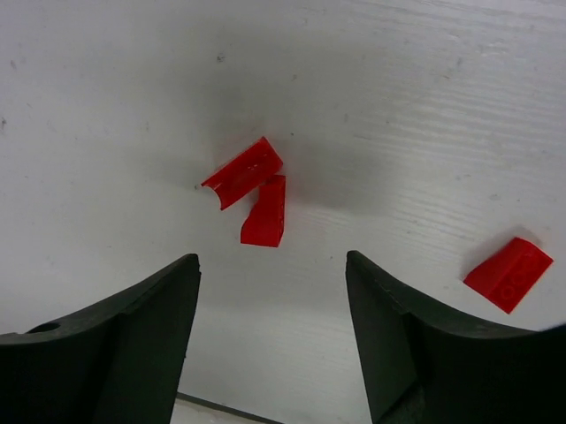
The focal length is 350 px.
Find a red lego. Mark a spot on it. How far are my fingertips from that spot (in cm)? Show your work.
Where the fingertips would meet: at (272, 259), depth ≈ 14.9 cm
Red lego: at (504, 278), depth ≈ 15.7 cm
Forward = object depth - fingertip depth = 15.7 - 14.9 = 0.8 cm
Right of the fingertips ≈ 10.5 cm
Down from the fingertips ≈ 1.0 cm
Total distance = √(forward² + right² + down²) = √(0.8² + 10.5² + 1.0²) = 10.6 cm
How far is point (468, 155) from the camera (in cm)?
14.9
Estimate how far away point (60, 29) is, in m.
0.151
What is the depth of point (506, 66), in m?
0.131
